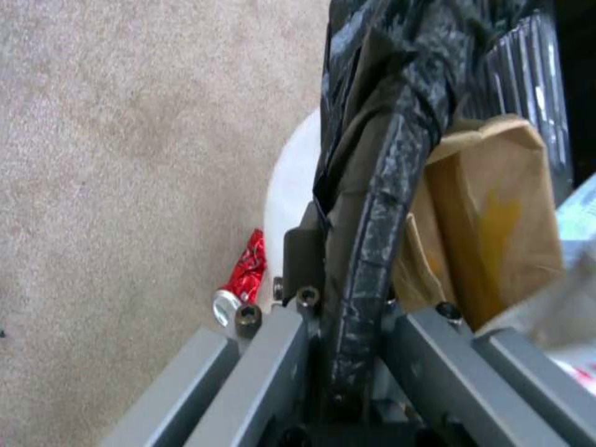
Prompt: How far is the surface at column 145, row 362 from where the picture was taken? Reply in plain English.
Response: Maybe 395 mm.

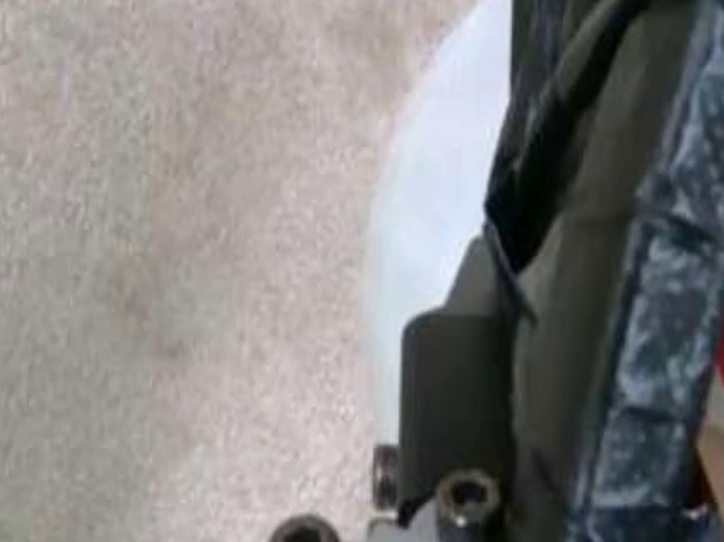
Prompt: How far is the surface at column 118, row 433 from where the picture was taken? Reply in plain English.
Response: Maybe 449 mm.

